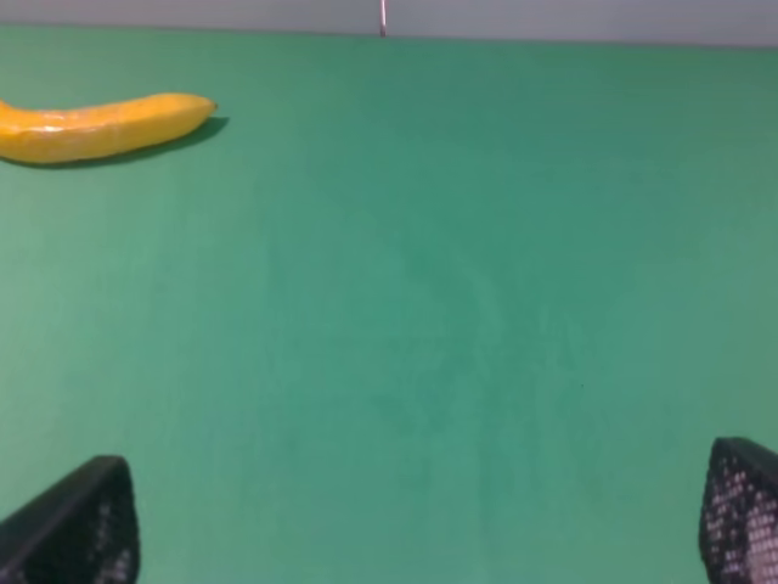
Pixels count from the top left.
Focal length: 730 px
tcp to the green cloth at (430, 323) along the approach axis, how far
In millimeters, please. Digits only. 307
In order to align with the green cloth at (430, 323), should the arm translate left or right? right
